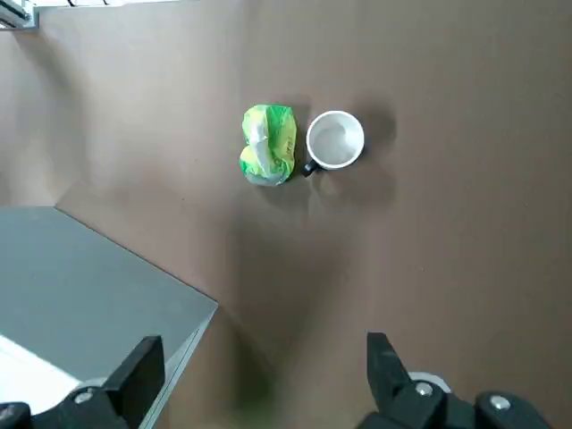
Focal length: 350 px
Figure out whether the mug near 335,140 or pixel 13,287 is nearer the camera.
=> Pixel 13,287
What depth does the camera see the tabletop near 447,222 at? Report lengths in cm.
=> About 64.9 cm
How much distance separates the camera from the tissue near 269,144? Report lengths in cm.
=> About 61.0 cm
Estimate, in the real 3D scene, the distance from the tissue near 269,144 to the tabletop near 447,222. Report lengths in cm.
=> About 36.3 cm
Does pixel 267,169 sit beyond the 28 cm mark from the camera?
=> Yes
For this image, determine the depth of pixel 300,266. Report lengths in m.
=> About 0.672 m
